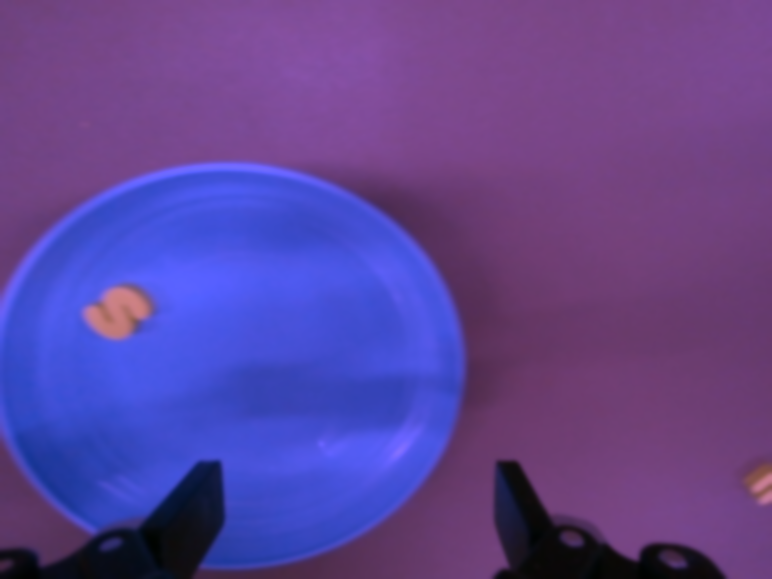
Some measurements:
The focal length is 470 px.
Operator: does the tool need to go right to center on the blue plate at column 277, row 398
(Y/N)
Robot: N
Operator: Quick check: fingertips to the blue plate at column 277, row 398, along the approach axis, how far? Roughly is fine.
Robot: 7 centimetres
